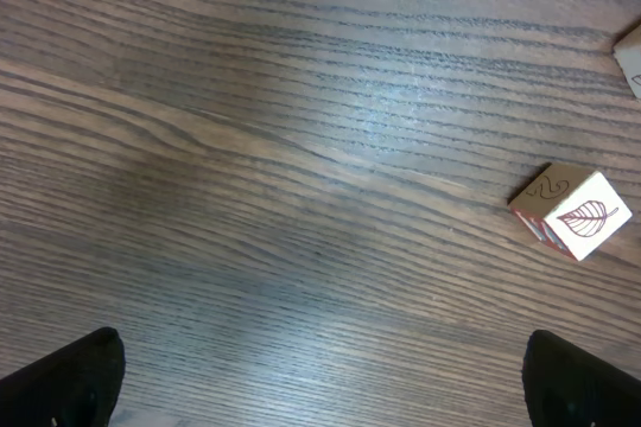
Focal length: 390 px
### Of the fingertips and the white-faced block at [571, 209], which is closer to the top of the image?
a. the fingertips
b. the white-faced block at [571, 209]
b

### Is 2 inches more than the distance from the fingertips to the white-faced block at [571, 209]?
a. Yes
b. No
b

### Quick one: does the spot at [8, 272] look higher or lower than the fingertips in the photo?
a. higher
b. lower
a

